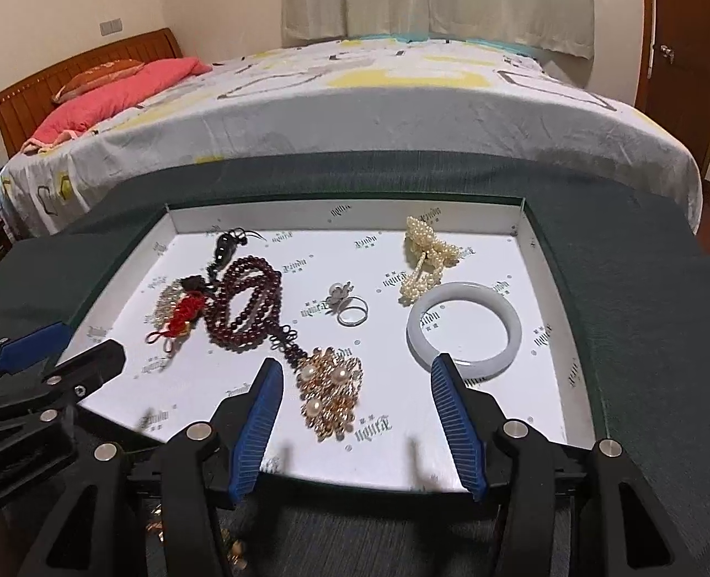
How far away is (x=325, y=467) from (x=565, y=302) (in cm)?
15.9

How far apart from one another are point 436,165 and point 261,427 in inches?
14.78

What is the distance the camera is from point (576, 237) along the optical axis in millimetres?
267

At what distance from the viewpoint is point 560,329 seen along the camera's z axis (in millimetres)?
171

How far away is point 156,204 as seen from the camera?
394mm

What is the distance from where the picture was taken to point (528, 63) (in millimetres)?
1052

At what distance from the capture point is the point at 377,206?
0.873 ft

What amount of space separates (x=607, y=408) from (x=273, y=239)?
281 mm

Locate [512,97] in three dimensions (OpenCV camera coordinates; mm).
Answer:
(211, -255, 367)

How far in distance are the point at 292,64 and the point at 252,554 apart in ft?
3.551

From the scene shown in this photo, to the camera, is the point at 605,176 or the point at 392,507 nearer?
the point at 392,507

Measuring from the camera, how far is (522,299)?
211mm

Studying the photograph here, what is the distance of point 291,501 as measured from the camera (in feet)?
0.450

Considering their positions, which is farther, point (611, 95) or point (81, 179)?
point (611, 95)

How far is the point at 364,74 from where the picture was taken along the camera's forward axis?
51.8cm

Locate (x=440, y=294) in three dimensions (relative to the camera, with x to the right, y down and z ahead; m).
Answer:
(0.055, 0.004, 0.212)

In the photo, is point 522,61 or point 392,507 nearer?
point 392,507

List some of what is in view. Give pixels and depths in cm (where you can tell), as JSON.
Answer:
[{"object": "white bangle", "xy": [463, 330]}, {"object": "dark red bead strand", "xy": [242, 306]}, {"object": "ring", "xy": [351, 310]}, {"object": "white-lined tray", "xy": [545, 297], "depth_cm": 19.5}]
